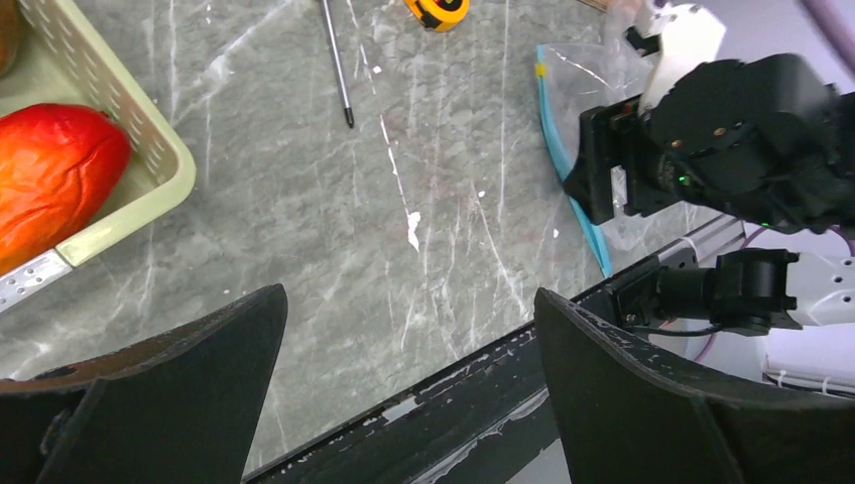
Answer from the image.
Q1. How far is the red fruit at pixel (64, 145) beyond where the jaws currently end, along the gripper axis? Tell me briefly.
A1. That'd be 8cm.

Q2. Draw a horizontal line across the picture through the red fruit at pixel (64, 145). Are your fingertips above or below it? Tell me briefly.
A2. The fingertips appear below the red fruit at pixel (64, 145) in the picture.

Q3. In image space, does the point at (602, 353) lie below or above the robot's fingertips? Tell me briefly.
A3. In the photo, the point at (602, 353) is below the robot's fingertips.

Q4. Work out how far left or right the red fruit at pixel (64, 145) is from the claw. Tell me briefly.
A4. 16cm to the left, more or less.

